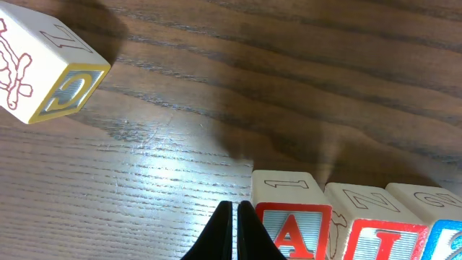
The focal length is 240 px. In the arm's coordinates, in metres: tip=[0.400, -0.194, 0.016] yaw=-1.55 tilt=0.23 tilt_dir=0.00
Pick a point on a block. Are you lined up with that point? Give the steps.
Block: pixel (291, 204)
Where the gripper would land: (230, 186)
Gap right in the picture ≈ 0.023 m
Gap up in the picture ≈ 0.008 m, after correcting for the viewing angle (in raw pixels, the point is below the landing spot)
Picture right, in the arm's axes = (cos(yaw), sin(yaw)) = (cos(-1.55), sin(-1.55)) = (0.021, -1.000)
Picture up, in the arm's axes = (-sin(yaw), cos(yaw)) = (1.000, 0.021)
Move = gap right * picture right + gap up * picture up = 0.023 * (0.021, -1.000) + 0.008 * (1.000, 0.021) = (0.008, -0.023) m
Goal = tip + move = (0.400, -0.194) + (0.008, -0.023) = (0.408, -0.217) m
Length of the move = sqrt(0.008^2 + (-0.023)^2) = 0.024 m
Lined up (within 0.02 m)? 0.024 >= 0.02, so no
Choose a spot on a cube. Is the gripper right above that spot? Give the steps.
Cube: pixel (377, 232)
Where the gripper would land: (230, 186)
Gap right in the picture ≈ 0.056 m
Gap up in the picture ≈ -0.002 m
Picture right, in the arm's axes = (cos(yaw), sin(yaw)) = (cos(-1.55), sin(-1.55)) = (0.021, -1.000)
Picture up, in the arm's axes = (-sin(yaw), cos(yaw)) = (1.000, 0.021)
Move = gap right * picture right + gap up * picture up = 0.056 * (0.021, -1.000) + (-0.002) * (1.000, 0.021) = (-0.001, -0.056) m
Goal = tip + move = (0.400, -0.194) + (-0.001, -0.056) = (0.399, -0.250) m
Length of the move = sqrt((-0.001)^2 + (-0.056)^2) = 0.056 m
Lined up (within 0.02 m)? 0.056 >= 0.02, so no
